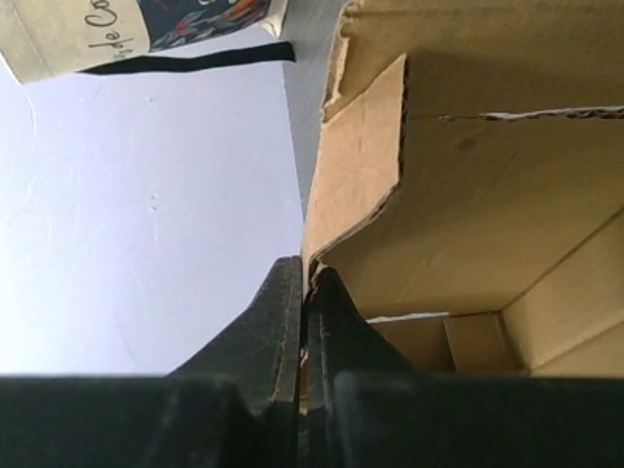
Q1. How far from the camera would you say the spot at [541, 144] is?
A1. approx. 0.116 m

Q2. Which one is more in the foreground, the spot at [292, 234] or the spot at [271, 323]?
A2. the spot at [271, 323]

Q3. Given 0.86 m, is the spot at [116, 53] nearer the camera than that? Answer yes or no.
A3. yes

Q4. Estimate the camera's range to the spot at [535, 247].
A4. approx. 0.166 m

